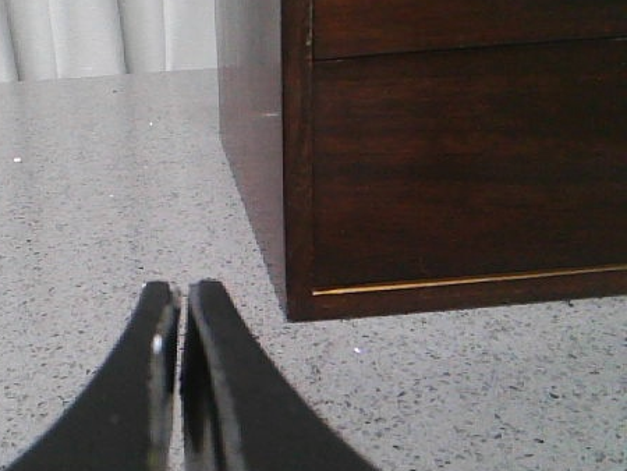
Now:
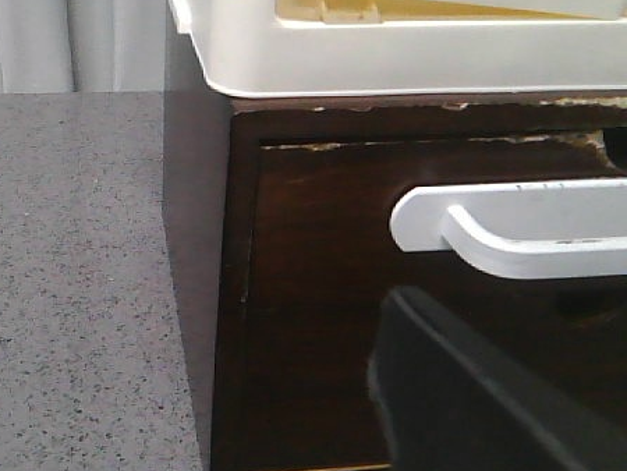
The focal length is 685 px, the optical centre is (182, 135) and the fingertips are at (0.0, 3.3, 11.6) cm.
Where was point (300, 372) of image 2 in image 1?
[377, 143]
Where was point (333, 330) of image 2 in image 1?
[411, 85]
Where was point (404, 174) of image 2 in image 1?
out of view
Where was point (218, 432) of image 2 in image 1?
[291, 225]
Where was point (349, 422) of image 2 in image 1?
[439, 216]
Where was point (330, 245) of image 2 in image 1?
out of view
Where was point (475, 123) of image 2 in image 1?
out of view
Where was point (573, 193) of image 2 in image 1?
out of view
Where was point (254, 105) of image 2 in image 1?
out of view
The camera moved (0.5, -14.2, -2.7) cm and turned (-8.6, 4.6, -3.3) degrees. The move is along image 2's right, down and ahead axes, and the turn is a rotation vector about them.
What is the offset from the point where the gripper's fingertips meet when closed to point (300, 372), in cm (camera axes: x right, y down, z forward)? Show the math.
Same point in image 1: (377, 143)
Lens distortion: small
Corrected for the turn = (377, 143) rotated by (8.6, -4.6, 3.3) degrees = (322, 50)
Disparity in y = 50 - 372 = -322 px
Pixels from centre = 50 - 135 = -85 px
Depth = (focal length * move down - pixels from centre * move ahead) / disparity = (685 * (-14.2) - (-85) * (-2.7)) / (-322) = (-9727 - 229.5) / (-322) = -9956.5 / (-322) = 30.9 cm
Right of the camera = (x - centre x) * depth / focal length = (300 - 182) * 30.9 / 685 = 5.3 cm
Down from the camera = (y - centre y) * depth / focal length = (372 - 135) * 30.9 / 685 = 10.7 cm
Offset = (right, down, depth) - fingertips = (5.3, 10.7, 30.9) - (0.0, 3.3, 11.6) = (5.3, 7.4, 19.3) cm
Would closing now pinch that exact spot? no
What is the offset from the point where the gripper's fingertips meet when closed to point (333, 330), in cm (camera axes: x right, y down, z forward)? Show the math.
Same point in image 1: (411, 85)
Lens distortion: small
Corrected for the turn = (411, 85) rotated by (8.6, -4.6, 3.3) degrees = (361, -6)
Disparity in y = -6 - 330 = -336 px
Pixels from centre = -6 - 135 = -141 px
Depth = (focal length * move down - pixels from centre * move ahead) / disparity = (685 * (-14.2) - (-141) * (-2.7)) / (-336) = (-9727 - 380.7) / (-336) = -10107.7 / (-336) = 30.1 cm
Right of the camera = (x - centre x) * depth / focal length = (333 - 182) * 30.1 / 685 = 6.6 cm
Down from the camera = (y - centre y) * depth / focal length = (330 - 135) * 30.1 / 685 = 8.6 cm
Offset = (right, down, depth) - fingertips = (6.6, 8.6, 30.1) - (0.0, 3.3, 11.6) = (6.6, 5.3, 18.5) cm
Would closing now pinch that exact spot? no
